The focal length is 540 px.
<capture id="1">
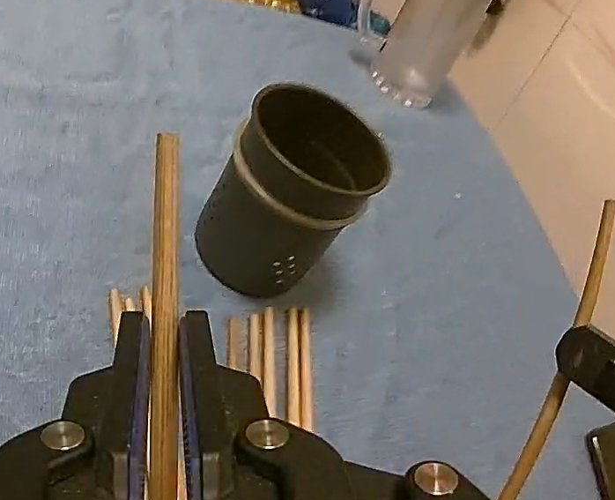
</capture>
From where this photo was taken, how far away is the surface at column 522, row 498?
32.1 centimeters from the camera.
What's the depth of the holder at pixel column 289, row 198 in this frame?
26.2 centimeters from the camera.
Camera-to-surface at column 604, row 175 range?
It's 60.1 centimeters away.
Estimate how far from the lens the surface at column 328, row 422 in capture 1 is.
Around 29.3 centimeters.
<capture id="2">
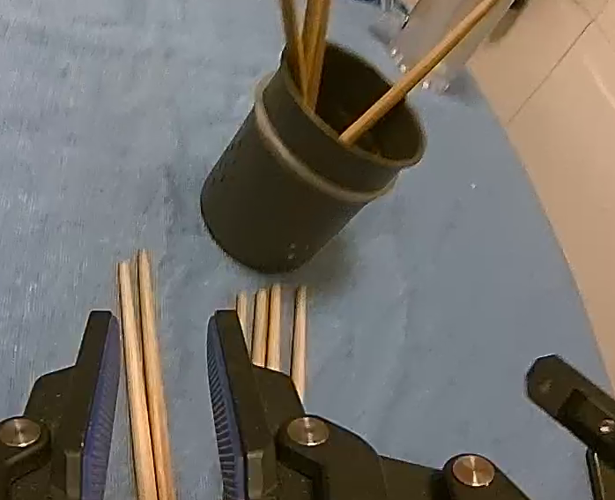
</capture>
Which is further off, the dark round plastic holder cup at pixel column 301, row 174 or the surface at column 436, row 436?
The surface at column 436, row 436 is deeper.
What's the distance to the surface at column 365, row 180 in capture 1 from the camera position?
Somewhere near 29.7 centimeters.
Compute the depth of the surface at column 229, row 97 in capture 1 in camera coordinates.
The surface at column 229, row 97 in capture 1 sits about 43.4 centimeters away.
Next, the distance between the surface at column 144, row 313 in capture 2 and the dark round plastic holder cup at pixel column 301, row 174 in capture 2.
Estimated: 9.4 centimeters.
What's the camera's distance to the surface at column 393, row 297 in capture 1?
It's roughly 37.7 centimeters from the lens.
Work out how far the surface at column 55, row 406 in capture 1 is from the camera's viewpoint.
That's 22.8 centimeters.
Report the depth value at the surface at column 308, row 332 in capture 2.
Estimated at 28.9 centimeters.
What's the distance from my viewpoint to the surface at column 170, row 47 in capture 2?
About 36.1 centimeters.
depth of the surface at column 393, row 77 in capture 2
The camera is 51.8 centimeters from the surface at column 393, row 77 in capture 2.
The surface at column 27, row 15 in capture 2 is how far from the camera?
The camera is 30.5 centimeters from the surface at column 27, row 15 in capture 2.
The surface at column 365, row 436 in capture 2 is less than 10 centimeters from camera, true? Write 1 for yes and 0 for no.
0
